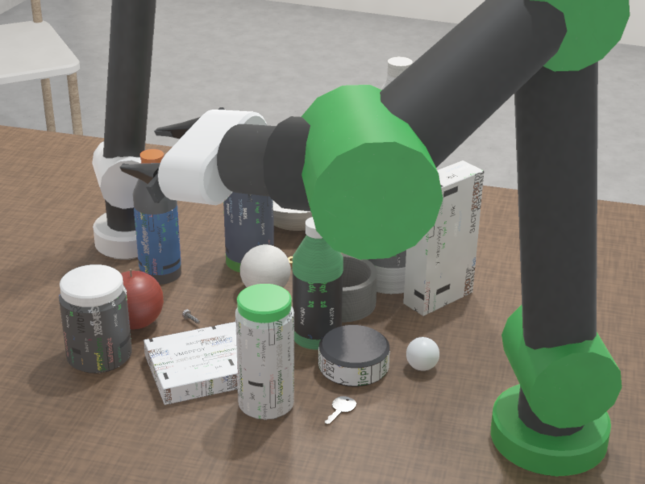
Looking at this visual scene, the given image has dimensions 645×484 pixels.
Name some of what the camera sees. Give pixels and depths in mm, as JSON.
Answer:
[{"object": "jar", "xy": [95, 319], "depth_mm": 1284}]

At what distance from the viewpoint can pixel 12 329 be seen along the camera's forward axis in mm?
1406

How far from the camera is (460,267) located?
145.0 cm

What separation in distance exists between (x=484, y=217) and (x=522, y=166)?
0.629 m

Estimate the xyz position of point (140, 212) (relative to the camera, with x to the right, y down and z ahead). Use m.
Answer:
(-0.237, -0.038, 1.450)

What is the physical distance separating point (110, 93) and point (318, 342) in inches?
16.89

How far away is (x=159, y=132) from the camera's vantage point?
100.1cm

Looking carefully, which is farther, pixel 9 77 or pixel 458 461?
pixel 9 77

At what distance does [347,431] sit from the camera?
1.241 m

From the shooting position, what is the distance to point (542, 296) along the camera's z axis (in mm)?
1102

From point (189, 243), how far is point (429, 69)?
0.792 meters

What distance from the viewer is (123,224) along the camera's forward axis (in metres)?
1.546

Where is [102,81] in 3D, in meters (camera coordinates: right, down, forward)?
(-0.833, -0.610, 4.224)

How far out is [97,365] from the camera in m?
1.317

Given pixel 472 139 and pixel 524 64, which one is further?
pixel 472 139

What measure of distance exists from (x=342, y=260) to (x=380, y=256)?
0.510 metres

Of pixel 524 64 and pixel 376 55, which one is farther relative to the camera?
pixel 376 55

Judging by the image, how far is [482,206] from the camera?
5.582 feet
